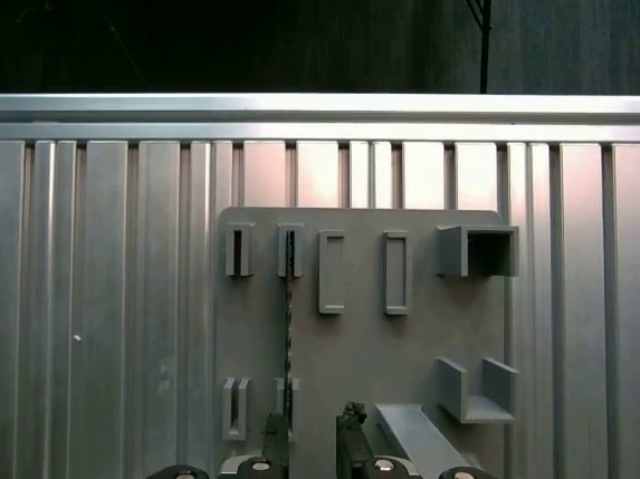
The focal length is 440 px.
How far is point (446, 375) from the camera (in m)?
0.30
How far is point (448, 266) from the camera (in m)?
0.30
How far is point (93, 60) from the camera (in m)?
1.20
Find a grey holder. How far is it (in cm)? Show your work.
Pixel: (487, 254)
Endpoints: (438, 250), (517, 250)
Apparent size = 517 - 438 = 79 px
True size ≈ 5.1 cm
Distance = focal length × true size / apparent size = 440 × 5.1 / 79 = 28.4 cm
